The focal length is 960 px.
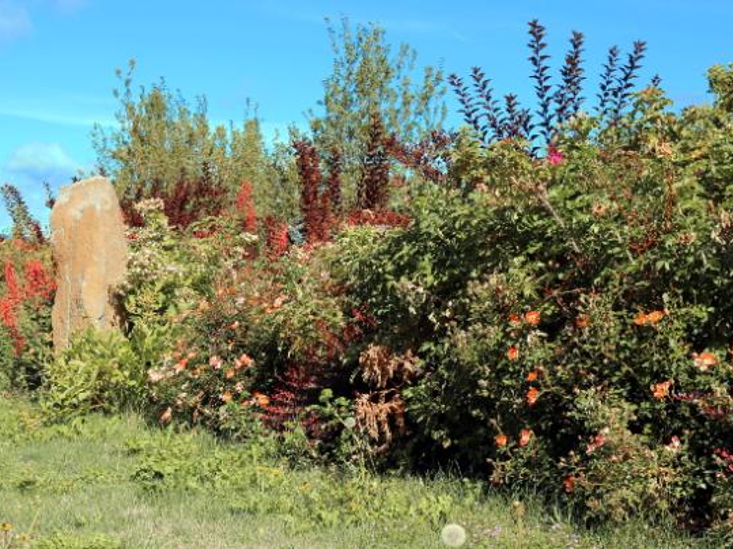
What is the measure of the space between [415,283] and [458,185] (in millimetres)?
878

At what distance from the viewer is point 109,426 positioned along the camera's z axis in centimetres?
760

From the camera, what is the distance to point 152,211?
36.1 feet

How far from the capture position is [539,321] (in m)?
5.30

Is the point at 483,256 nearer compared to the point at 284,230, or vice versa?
the point at 483,256

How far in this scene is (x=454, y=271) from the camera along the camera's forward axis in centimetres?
576

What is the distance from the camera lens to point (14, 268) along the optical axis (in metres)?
13.1

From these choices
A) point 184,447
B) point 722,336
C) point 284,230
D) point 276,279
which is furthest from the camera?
point 284,230

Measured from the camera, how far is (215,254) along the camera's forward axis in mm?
9546

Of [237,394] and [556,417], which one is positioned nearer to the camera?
[556,417]

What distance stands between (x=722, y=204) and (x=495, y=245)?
1.28 meters

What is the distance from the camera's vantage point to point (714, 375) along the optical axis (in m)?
4.72

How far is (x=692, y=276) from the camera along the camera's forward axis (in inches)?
194

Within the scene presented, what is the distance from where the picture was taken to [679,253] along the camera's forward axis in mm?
4943

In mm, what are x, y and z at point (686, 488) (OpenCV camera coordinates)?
(1569, 1052, 4708)

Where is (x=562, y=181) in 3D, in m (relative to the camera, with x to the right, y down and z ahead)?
(1.16, -0.55, 5.68)

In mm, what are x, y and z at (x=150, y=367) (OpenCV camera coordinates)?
(-1863, 802, 8257)

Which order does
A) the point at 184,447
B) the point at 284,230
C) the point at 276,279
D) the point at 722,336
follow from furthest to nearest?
the point at 284,230 → the point at 276,279 → the point at 184,447 → the point at 722,336

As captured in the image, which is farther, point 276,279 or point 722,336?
point 276,279

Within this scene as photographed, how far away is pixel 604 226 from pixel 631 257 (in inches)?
9.5

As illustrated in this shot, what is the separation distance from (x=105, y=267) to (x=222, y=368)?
251 centimetres

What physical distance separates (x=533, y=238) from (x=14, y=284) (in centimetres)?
707

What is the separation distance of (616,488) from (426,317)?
5.52 feet
